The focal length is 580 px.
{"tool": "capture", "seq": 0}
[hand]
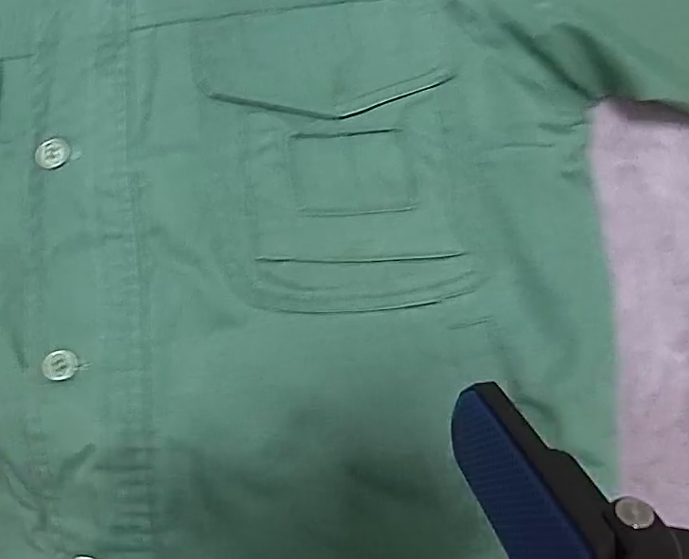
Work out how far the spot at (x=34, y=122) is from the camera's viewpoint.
Somewhere near 10.3 in.
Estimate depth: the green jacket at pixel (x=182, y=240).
Estimated at 10.3 in.
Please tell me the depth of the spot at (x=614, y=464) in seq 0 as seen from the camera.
Depth: 10.5 in.
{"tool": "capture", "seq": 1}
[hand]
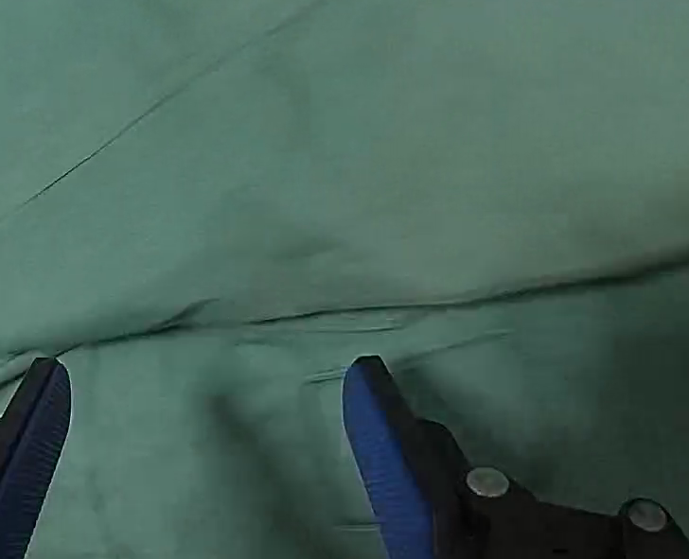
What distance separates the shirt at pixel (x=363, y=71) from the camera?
Its depth is about 5.3 in.
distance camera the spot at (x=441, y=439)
3.8 in from the camera.
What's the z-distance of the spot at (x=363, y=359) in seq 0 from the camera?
10.2 in from the camera.
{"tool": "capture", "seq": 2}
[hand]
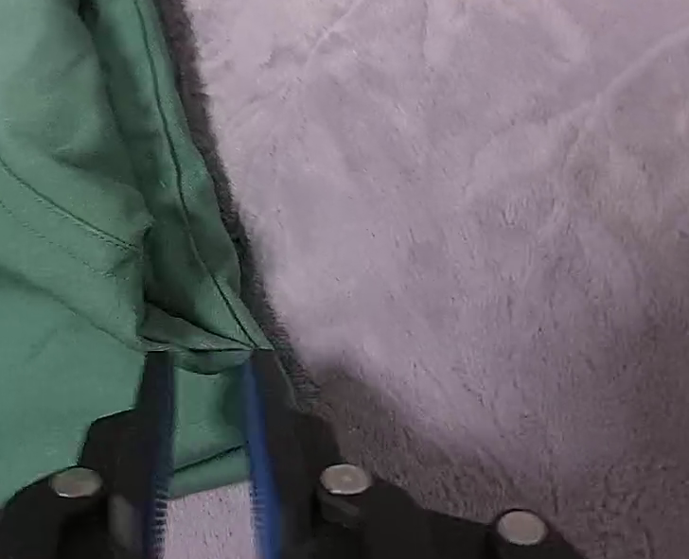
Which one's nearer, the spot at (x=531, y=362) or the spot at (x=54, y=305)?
Closer: the spot at (x=531, y=362)
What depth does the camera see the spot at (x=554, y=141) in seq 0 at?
It's about 11.1 in away.
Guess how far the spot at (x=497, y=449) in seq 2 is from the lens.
Roughly 4.8 in.
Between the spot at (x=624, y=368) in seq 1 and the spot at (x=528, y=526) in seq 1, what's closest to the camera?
The spot at (x=528, y=526) in seq 1, I think.
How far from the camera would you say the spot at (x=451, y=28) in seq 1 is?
I'd estimate 5.0 in.
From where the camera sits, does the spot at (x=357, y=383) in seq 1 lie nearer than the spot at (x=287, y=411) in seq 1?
yes
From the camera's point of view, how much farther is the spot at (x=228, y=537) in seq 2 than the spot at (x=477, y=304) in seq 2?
The spot at (x=228, y=537) in seq 2 is farther by 0.8 in.
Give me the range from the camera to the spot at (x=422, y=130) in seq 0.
It's roughly 11.1 in from the lens.
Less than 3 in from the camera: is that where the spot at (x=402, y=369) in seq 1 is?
no
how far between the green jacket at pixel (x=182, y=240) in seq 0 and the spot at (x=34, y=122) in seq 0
Roughly 4.1 in in a straight line.
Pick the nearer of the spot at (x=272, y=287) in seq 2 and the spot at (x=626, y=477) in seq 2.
Looks like the spot at (x=626, y=477) in seq 2.
